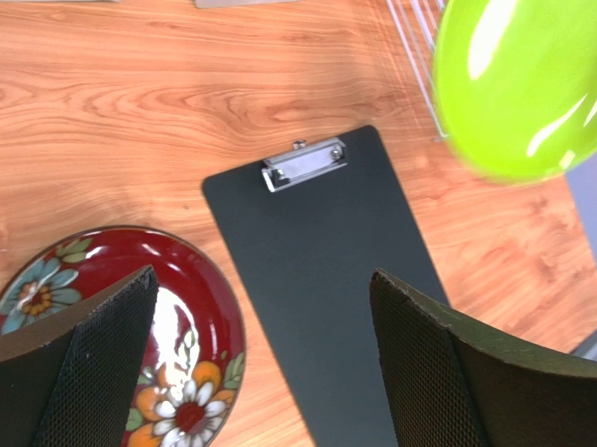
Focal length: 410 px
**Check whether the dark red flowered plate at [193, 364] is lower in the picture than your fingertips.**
Yes.

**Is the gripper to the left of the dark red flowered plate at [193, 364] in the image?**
No

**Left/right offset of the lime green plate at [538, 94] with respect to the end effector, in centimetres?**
Maybe 17.0 cm to the right.

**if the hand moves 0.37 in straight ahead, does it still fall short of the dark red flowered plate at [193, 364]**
Yes

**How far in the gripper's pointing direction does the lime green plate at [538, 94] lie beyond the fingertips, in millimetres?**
Looks like 143 mm.

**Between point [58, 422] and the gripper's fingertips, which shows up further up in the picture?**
The gripper's fingertips are further up in the picture.

